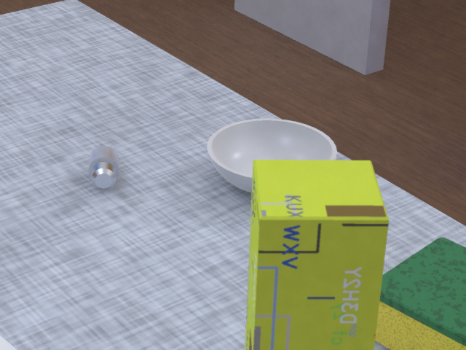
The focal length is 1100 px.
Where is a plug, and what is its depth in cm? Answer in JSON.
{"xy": [103, 167], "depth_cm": 72.9}
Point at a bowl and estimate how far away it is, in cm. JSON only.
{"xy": [264, 144], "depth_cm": 78.0}
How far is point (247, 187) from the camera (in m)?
0.720
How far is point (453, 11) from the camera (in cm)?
364.6
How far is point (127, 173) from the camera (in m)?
0.761
